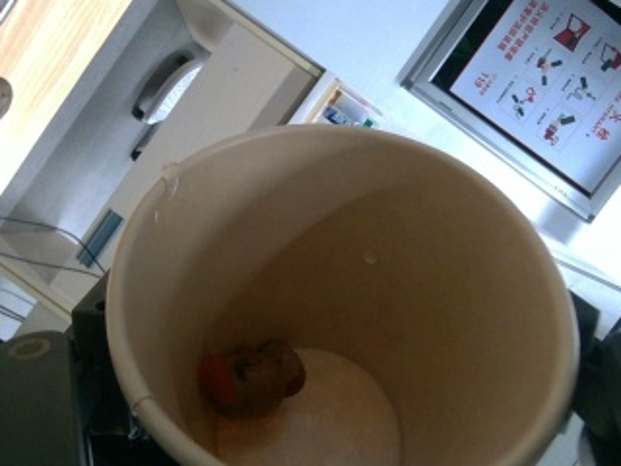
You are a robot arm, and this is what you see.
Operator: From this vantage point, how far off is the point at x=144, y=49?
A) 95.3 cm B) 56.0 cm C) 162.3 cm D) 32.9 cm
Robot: C)
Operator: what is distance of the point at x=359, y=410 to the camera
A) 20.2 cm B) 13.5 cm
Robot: B)
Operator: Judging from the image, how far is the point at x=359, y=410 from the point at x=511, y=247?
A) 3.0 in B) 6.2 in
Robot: A)
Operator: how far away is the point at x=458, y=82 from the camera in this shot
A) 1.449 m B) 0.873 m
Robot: A)
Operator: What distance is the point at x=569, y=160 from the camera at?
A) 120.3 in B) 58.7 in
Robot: B)
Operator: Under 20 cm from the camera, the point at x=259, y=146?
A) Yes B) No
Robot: A)
